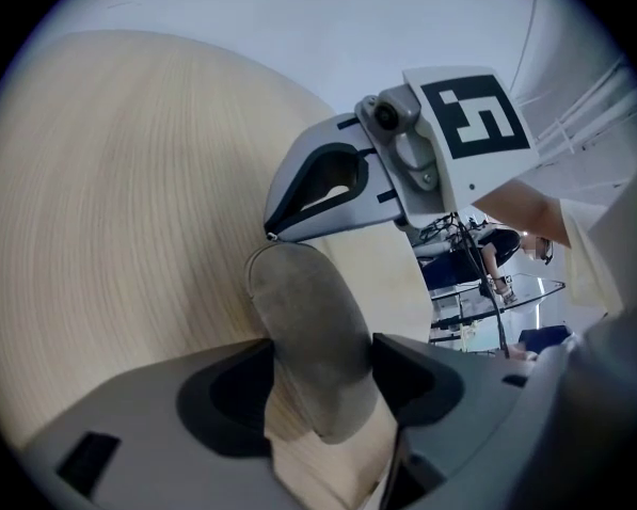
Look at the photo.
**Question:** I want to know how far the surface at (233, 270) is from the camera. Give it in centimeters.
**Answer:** 12.9 centimeters

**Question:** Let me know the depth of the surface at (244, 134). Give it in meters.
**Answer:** 0.187 meters

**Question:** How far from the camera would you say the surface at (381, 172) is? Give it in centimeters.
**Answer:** 10.7 centimeters

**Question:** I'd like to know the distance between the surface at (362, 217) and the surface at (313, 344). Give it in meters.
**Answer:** 0.094 meters

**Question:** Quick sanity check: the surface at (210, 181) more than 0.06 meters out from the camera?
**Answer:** yes

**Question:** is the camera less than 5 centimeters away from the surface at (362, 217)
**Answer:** no

